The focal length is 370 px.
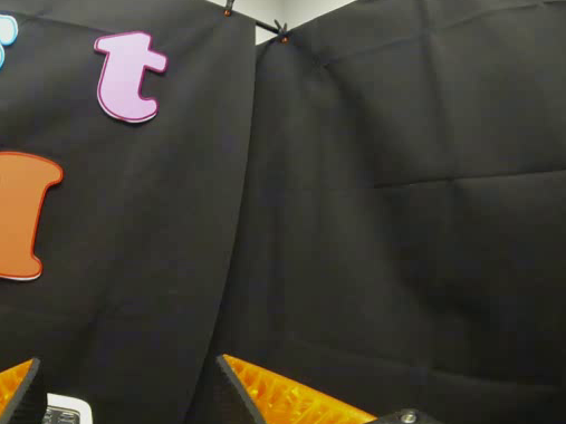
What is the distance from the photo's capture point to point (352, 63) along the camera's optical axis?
2.794 feet

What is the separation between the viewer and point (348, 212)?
0.776 m

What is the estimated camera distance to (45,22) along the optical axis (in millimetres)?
598

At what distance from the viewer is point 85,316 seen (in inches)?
25.72

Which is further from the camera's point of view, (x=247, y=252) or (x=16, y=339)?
(x=247, y=252)

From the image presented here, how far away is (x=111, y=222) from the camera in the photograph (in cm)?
69.5

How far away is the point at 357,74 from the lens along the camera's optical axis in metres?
0.835

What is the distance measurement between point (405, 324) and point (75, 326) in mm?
680

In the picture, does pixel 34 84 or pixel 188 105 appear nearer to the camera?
pixel 34 84

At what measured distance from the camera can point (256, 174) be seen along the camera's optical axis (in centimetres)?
95.8

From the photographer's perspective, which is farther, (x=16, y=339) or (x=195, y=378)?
(x=195, y=378)

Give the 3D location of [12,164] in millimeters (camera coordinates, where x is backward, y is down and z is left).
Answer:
(-562, -113, 532)

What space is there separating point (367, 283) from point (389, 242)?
0.098 m

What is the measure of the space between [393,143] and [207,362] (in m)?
0.713

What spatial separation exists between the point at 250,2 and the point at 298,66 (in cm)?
126.0

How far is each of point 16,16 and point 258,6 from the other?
163.5cm

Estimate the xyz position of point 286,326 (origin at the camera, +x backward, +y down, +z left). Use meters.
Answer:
(-0.768, 0.282, -0.024)

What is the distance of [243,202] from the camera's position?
0.949 meters

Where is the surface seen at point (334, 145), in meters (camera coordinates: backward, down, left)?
(-0.841, -0.171, -0.131)

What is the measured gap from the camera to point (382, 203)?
73.6 cm

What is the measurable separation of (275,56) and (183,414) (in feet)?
3.871
